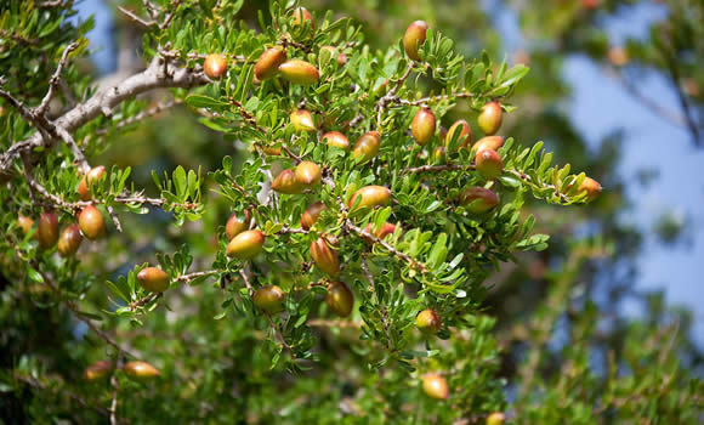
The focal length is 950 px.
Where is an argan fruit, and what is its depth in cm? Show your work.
Pixel: (372, 197)
Endpoints: (350, 200), (390, 193)
Apparent size = sqrt((390 - 350)**2 + (200 - 193)**2) = 41 px
Actual size ~ 2.9 cm
Distance = focal length * actual size / apparent size = 950 * 2.9 / 41 = 67.2 cm
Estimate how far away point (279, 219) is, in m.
0.690
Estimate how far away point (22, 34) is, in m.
0.842
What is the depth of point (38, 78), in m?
0.888
